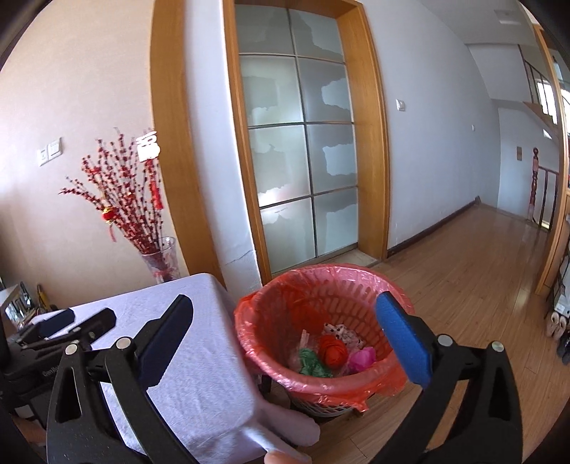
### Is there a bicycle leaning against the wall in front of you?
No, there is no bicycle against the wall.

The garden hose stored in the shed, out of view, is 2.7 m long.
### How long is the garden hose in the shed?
The garden hose in the shed is 2.7 m long.

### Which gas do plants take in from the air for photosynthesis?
Plants take in carbon dioxide for photosynthesis.

### Looking at this photo, is the wooden floor at (463, 271) farther from the camera than the spot at (321, 307)? Reply YES or NO.
YES

### Is pixel (320, 293) set back farther from the camera than pixel (165, 92)? Reply YES or NO.
NO

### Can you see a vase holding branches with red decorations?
Yes, a vase with red-decorated branches stands on the table.

### Ranking pixel (365, 82) and pixel (124, 116) by distance from the camera, which comes out farther?
Pixel (365, 82)

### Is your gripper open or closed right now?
My gripper is open, with its black fingers spread wide apart.

